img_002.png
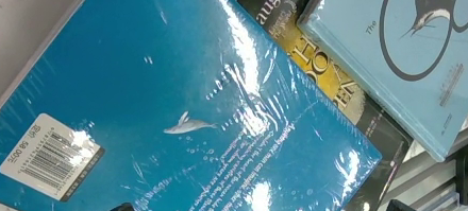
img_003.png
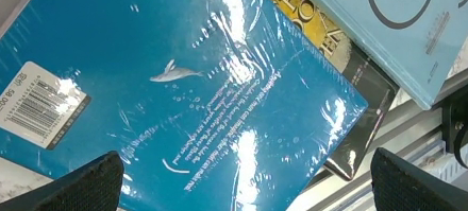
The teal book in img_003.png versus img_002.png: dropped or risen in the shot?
risen
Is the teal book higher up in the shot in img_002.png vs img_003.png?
no
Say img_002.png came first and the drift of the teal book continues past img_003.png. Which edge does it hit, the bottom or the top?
the top
